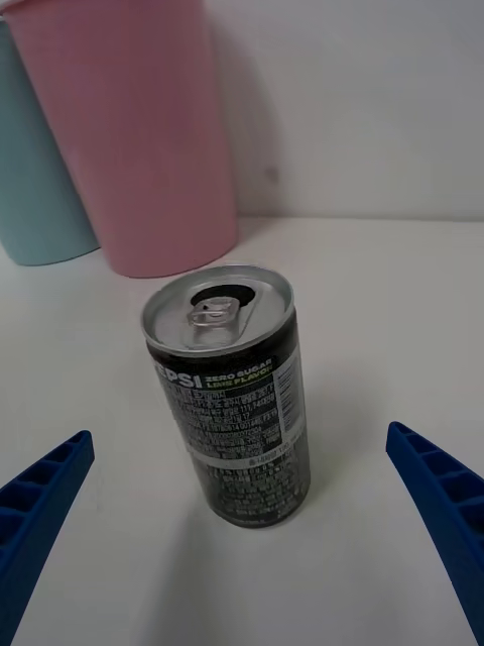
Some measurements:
Q: How far from the camera would you say the spot at x=339, y=115 is, in cm?
A: 37.6
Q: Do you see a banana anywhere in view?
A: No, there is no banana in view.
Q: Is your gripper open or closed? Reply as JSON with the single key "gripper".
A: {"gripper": "open"}
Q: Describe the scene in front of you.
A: A black Pepsi can with a silver top stands upright on a white surface, with a blue gripper finger on either side of the view. Behind it are a pink container and a teal one, set near a plain white wall.
